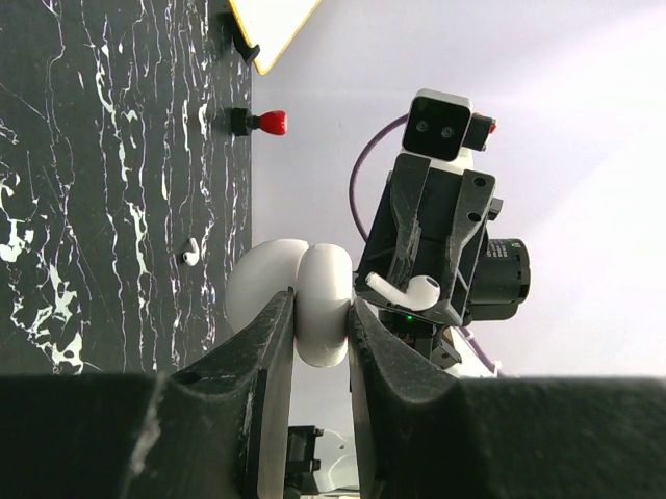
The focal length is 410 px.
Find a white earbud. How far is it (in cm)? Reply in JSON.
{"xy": [421, 295], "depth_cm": 17.5}
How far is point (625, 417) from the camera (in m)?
0.03
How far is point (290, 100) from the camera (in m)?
0.73
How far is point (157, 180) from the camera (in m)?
0.37
